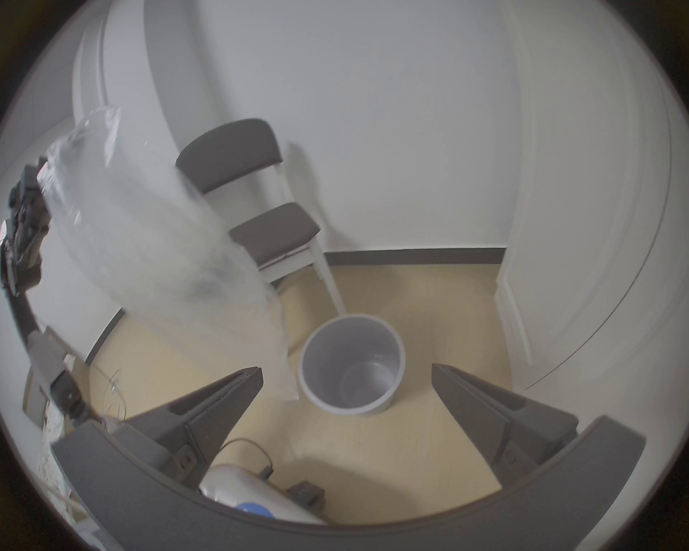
closer: the spot at pixel [331, 420] or the spot at pixel [437, 287] = the spot at pixel [331, 420]
the spot at pixel [379, 371] depth (from camera) = 21.1in
which nearer the spot at pixel [314, 167] vs the spot at pixel [320, 308] = the spot at pixel [314, 167]
